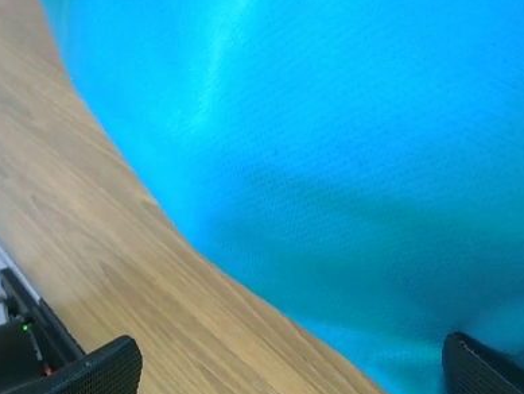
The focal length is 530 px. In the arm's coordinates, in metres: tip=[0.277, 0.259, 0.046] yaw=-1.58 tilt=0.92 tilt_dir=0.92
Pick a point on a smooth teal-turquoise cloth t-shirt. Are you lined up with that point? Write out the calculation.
Smooth teal-turquoise cloth t-shirt: pixel (422, 146)
Where the gripper would land if lowered vertically: (371, 308)
Gap right in the image ≈ 0.040 m
Gap up in the image ≈ 0.058 m
Image right, in the arm's axes = (cos(yaw), sin(yaw)) = (cos(-1.58), sin(-1.58)) = (-0.009, -1.000)
Image up, in the arm's axes = (-sin(yaw), cos(yaw)) = (1.000, -0.009)
Move = gap right * image right + gap up * image up = 0.040 * (-0.009, -1.000) + 0.058 * (1.000, -0.009) = (0.058, -0.041) m
New position = tip + move = (0.277, 0.259) + (0.058, -0.041) = (0.335, 0.218) m
Length of the move = sqrt(0.058^2 + (-0.041)^2) = 0.071 m
Lined up (within 0.02 m)? 0.071 >= 0.02, so no
